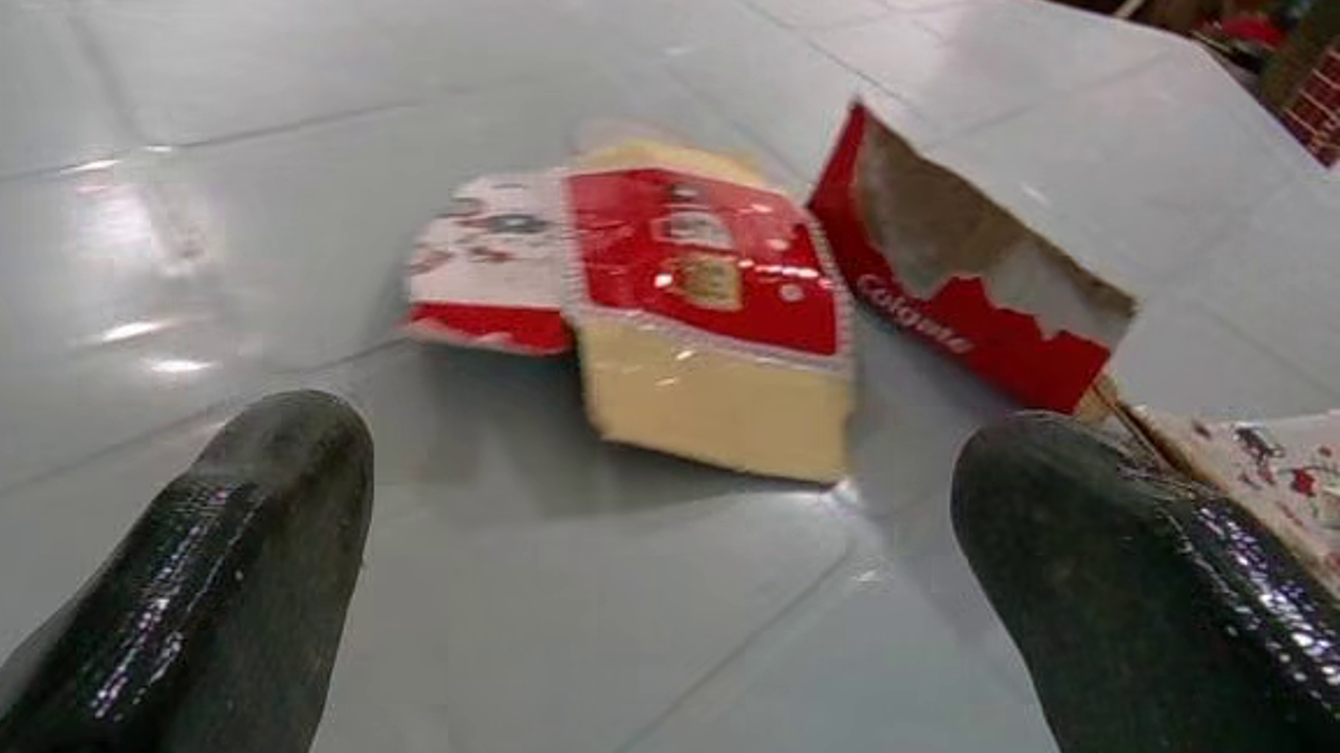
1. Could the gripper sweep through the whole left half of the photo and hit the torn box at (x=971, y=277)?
no
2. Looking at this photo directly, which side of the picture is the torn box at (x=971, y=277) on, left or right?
right
